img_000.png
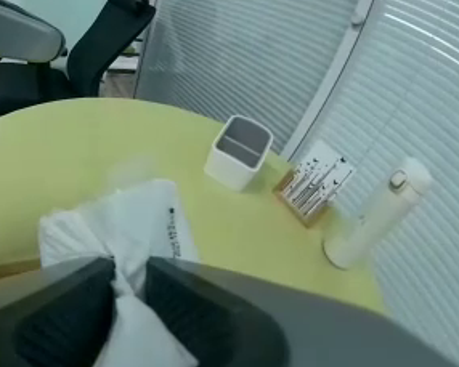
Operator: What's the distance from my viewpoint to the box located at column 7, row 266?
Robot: 14.6 cm.
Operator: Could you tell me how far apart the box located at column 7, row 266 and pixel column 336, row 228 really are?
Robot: 54.1 cm.
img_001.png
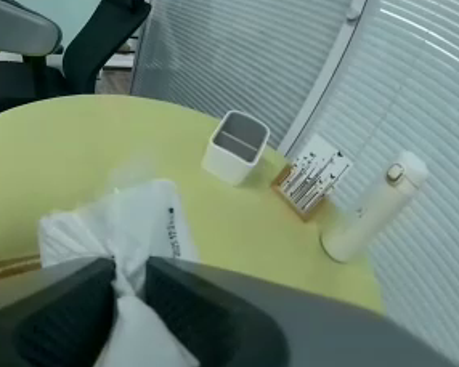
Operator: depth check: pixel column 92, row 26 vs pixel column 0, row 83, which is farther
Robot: Pixel column 92, row 26.
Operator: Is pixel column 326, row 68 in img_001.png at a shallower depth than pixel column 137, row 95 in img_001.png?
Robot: Yes.
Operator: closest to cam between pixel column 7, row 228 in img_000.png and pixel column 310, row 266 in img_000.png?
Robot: Pixel column 7, row 228 in img_000.png.
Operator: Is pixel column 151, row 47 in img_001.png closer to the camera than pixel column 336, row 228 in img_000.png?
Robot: No.
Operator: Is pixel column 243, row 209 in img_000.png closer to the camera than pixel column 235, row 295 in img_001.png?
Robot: No.
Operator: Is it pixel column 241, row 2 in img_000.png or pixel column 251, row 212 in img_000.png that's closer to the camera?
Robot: Pixel column 251, row 212 in img_000.png.
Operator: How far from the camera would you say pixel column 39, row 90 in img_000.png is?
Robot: 73.0 cm.
